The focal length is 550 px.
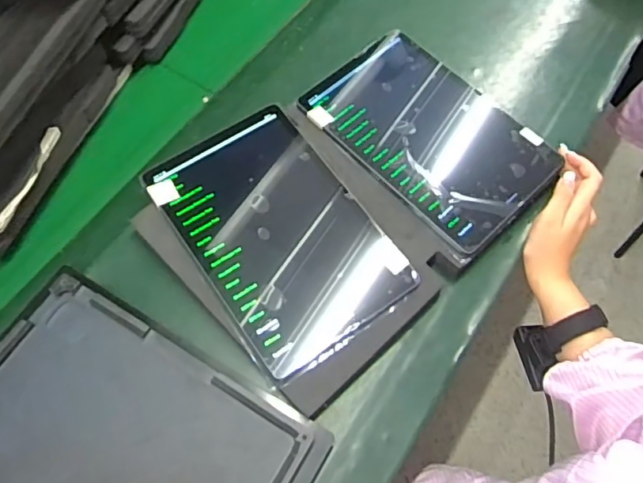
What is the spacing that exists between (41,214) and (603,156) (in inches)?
58.78

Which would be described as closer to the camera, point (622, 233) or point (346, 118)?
point (346, 118)

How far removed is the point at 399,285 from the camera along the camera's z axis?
1.710 feet

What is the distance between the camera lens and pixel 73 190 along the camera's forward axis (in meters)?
0.624

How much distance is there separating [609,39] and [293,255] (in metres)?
0.533

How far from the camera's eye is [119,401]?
476 mm

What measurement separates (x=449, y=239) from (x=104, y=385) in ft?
1.153

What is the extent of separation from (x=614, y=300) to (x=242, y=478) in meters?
1.243

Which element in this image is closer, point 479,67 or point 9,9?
point 9,9

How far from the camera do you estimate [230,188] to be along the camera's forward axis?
21.79 inches

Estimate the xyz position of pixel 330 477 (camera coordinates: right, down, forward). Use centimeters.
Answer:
(0.8, 20.6, 47.8)

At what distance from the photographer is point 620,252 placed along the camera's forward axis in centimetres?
143.0

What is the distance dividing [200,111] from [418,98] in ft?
0.843

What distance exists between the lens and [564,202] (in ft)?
1.849

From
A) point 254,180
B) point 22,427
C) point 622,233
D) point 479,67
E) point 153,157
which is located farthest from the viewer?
point 622,233

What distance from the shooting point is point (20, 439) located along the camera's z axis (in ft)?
1.507

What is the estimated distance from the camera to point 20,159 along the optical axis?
571mm

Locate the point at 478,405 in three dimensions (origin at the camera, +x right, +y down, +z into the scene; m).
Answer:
(0.360, 0.376, 1.254)

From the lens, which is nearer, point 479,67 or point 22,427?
point 22,427

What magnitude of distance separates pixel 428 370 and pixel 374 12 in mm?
470

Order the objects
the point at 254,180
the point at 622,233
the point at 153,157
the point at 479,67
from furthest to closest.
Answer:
the point at 622,233, the point at 479,67, the point at 153,157, the point at 254,180

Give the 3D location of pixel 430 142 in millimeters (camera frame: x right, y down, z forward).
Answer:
(118, -106, 591)

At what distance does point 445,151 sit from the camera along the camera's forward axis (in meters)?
0.588
